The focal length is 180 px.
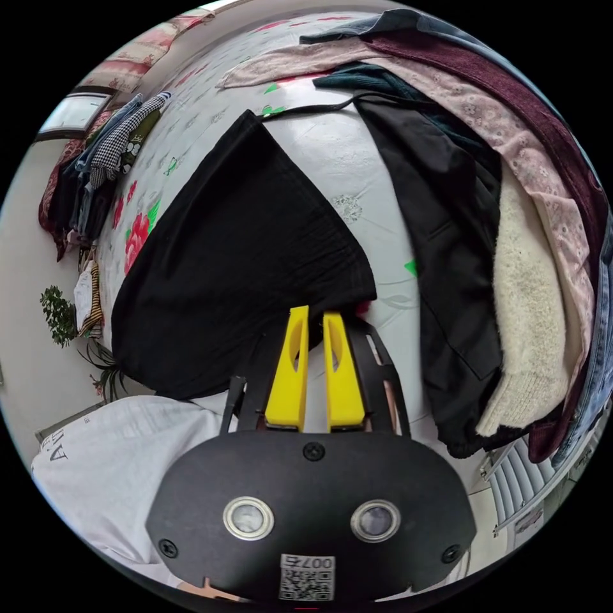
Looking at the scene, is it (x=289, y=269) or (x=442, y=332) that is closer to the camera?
(x=442, y=332)

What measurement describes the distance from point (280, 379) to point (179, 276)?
221 mm

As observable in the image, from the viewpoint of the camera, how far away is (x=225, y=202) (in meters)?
0.171

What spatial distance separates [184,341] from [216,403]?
10.3 cm

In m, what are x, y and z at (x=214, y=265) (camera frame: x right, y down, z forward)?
(-0.105, -0.052, 0.183)

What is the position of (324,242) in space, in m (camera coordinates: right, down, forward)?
(0.015, -0.059, 0.145)

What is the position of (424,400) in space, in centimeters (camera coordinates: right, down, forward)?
(10.9, 8.1, 13.3)

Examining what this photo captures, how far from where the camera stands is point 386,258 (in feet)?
0.440

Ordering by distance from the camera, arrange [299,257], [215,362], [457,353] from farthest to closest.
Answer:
[215,362], [299,257], [457,353]

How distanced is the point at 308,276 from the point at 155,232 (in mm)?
273

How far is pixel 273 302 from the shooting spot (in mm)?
167

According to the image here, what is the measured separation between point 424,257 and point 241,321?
0.180 metres

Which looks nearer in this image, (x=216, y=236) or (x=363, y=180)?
(x=363, y=180)

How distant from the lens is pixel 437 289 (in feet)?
0.366

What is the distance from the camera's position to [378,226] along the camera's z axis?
0.132 meters

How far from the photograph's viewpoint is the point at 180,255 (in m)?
0.202

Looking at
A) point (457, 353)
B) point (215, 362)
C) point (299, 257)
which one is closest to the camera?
point (457, 353)

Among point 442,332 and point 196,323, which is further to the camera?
point 196,323

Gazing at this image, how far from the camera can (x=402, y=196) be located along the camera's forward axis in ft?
0.378

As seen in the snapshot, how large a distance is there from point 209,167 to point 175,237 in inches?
4.20

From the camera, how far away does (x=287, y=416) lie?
0.195 ft

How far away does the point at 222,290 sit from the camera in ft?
0.598

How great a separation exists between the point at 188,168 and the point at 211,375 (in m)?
0.317
